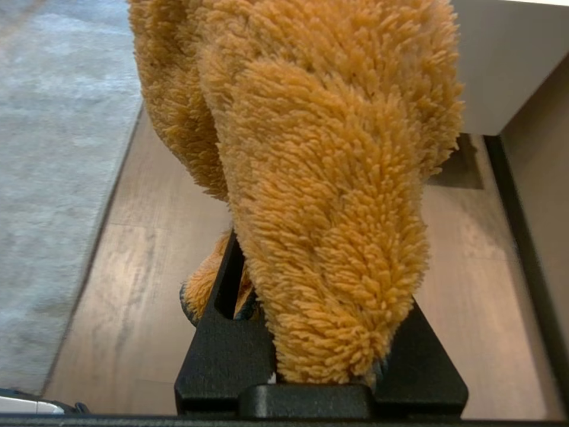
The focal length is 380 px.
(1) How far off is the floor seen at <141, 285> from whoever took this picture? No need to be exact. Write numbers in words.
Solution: Seven hundred twenty-five millimetres.
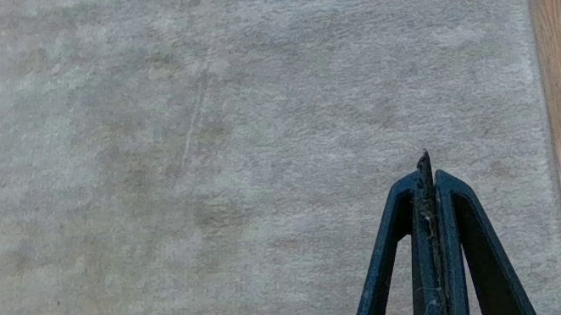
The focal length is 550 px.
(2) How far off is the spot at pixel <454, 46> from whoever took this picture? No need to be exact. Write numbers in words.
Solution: Seven hundred eighteen millimetres.
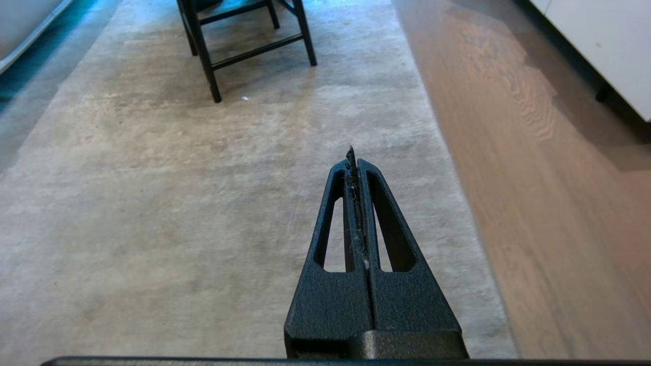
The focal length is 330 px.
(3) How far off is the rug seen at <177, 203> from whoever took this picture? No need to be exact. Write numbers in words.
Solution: Nine hundred thirty-seven millimetres.
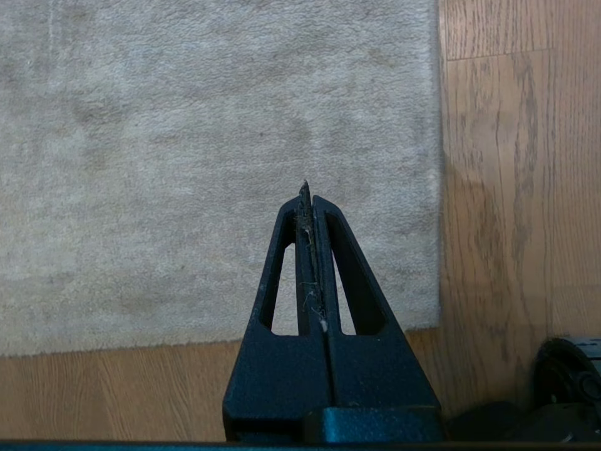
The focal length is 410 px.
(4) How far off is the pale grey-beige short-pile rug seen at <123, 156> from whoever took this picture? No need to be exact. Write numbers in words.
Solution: Five hundred eleven millimetres.
